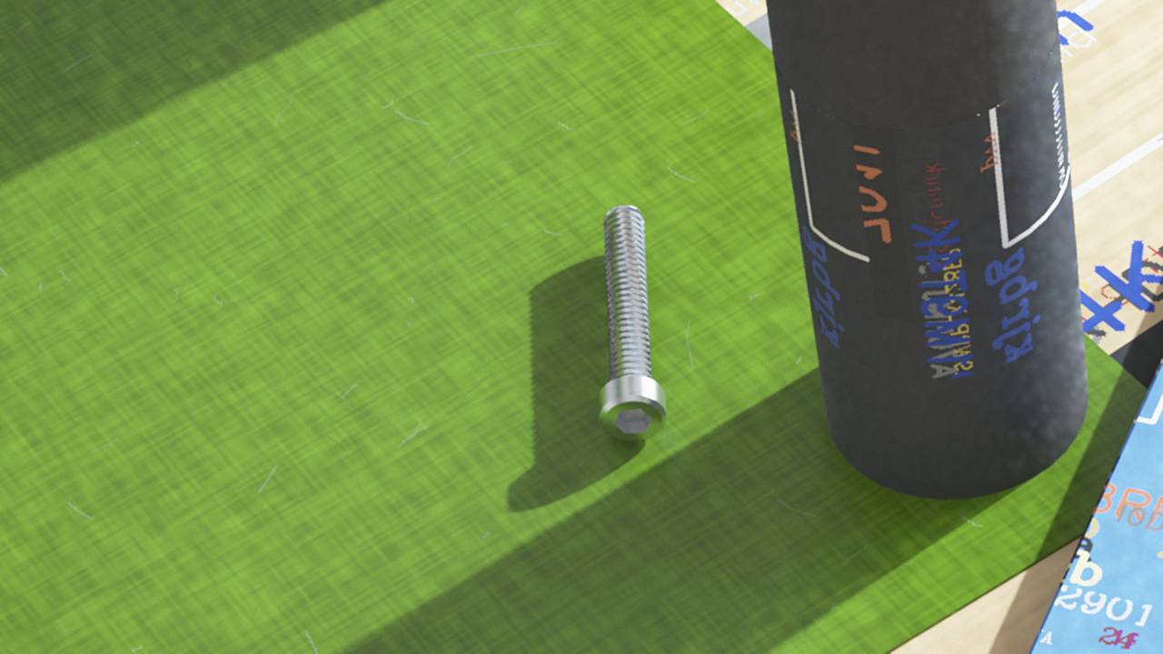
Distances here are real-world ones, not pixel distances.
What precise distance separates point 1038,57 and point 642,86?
0.202 metres

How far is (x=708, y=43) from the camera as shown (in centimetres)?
107.6

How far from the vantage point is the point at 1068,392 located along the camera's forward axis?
955 mm

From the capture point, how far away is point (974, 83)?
0.872m

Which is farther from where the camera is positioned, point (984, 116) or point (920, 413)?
point (920, 413)

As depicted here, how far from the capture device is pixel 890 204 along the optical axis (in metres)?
0.895

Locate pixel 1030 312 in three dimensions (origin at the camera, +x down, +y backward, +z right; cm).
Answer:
(-0.3, -92.6, 9.7)

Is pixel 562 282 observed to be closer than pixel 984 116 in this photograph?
No

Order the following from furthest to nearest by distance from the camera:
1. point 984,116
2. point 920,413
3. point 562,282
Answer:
point 562,282, point 920,413, point 984,116

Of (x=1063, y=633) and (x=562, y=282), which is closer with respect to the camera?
(x=1063, y=633)

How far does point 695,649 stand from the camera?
0.941m

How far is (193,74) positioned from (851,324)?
237 mm

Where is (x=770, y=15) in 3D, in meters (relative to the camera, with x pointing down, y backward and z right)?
(-0.064, -0.885, 0.039)

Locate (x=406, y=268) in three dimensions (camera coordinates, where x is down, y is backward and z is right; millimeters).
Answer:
(-14, -1036, -42)

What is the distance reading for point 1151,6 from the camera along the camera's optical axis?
1.064m

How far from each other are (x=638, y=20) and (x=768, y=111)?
0.050 metres

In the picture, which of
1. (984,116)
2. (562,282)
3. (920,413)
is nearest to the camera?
(984,116)

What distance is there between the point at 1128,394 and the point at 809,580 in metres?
0.088

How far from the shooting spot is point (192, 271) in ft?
3.430

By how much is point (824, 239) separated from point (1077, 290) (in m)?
0.065

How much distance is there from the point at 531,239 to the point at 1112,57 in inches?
5.92

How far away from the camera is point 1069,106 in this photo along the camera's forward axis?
1.044m

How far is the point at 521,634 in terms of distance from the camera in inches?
37.42
